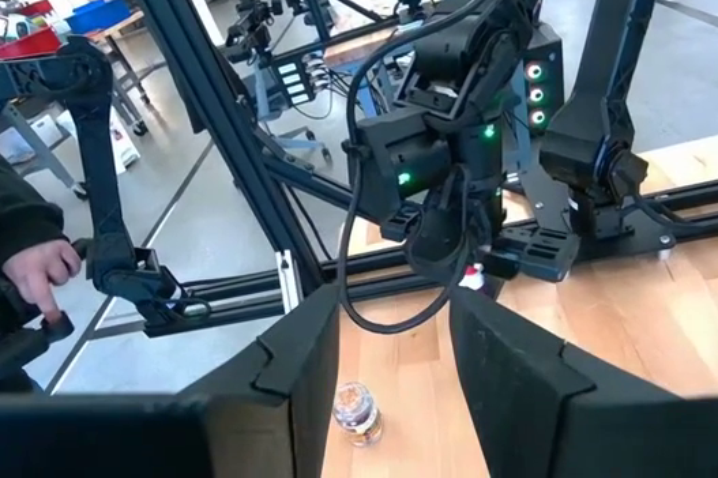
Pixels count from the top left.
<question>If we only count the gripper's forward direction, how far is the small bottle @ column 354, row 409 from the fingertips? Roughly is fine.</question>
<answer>23 centimeters</answer>
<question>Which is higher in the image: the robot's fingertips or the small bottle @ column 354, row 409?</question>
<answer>the robot's fingertips</answer>
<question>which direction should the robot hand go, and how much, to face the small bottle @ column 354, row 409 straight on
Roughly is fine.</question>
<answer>left 1 centimeter / down 24 centimeters</answer>
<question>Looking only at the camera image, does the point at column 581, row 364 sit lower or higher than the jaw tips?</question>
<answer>lower</answer>
